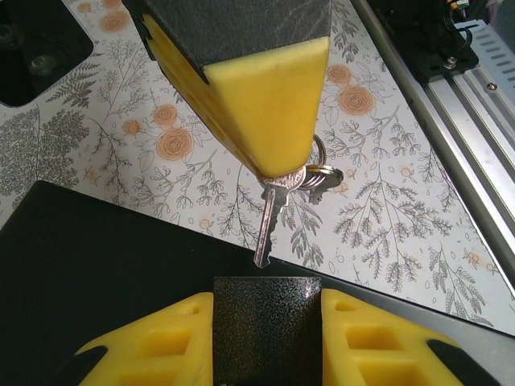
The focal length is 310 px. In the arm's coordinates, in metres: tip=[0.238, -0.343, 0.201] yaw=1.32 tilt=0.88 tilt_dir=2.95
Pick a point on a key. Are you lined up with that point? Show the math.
Key: pixel (269, 216)
Going straight down, the gripper lands at: (266, 308)
Offset right in the picture ~ 0.002 m
Offset up in the picture ~ 0.026 m
Picture right, in the arm's axes = (cos(yaw), sin(yaw)) = (cos(1.32), sin(1.32)) = (0.248, 0.969)
Picture up, in the arm's axes = (-sin(yaw), cos(yaw)) = (-0.969, 0.248)
Move = offset right * picture right + offset up * picture up = 0.002 * (0.248, 0.969) + 0.026 * (-0.969, 0.248) = (-0.025, 0.008) m
New position = tip + move = (0.238, -0.343) + (-0.025, 0.008) = (0.213, -0.335) m
Length of the move = sqrt((-0.025)**2 + 0.008**2) = 0.026 m
Lined up (within 0.02 m)? 0.026 >= 0.02, so no
